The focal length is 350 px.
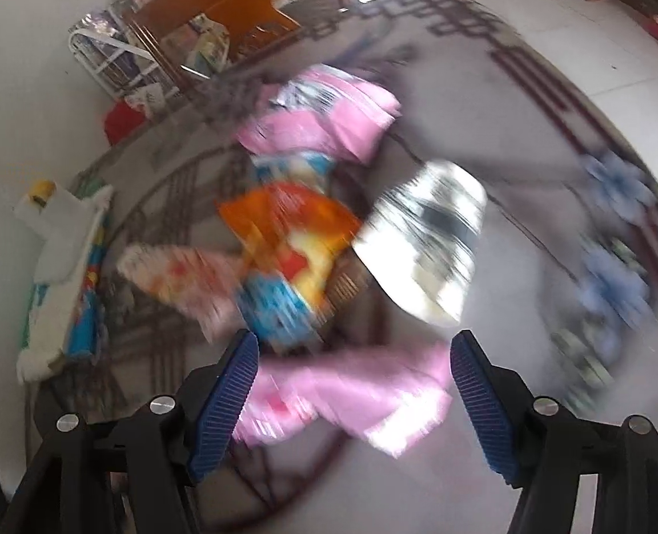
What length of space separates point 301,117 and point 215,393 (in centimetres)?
24.9

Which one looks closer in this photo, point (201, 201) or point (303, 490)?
point (303, 490)

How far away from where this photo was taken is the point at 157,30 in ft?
1.581

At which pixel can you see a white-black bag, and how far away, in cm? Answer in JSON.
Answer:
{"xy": [428, 235], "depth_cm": 20.8}

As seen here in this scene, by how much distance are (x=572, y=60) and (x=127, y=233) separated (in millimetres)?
1812

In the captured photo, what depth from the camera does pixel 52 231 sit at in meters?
0.435

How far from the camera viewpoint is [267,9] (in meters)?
0.500

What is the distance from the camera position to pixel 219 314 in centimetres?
23.1

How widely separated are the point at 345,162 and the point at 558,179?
7.28 inches

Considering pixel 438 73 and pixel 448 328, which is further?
pixel 438 73

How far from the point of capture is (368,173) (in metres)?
0.294

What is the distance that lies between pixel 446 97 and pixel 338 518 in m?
0.363

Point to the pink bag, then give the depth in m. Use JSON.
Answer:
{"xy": [348, 395], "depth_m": 0.185}

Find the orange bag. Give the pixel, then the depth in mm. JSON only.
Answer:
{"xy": [291, 235], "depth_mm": 207}

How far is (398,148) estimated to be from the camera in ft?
0.961

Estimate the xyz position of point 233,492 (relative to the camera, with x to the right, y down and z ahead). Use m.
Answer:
(-0.075, 0.171, 0.220)

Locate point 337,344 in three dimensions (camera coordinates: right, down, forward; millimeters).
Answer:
(6, 54, 240)

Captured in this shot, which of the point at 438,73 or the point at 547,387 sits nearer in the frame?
the point at 547,387

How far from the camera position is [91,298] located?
383mm

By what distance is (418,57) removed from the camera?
0.341 meters
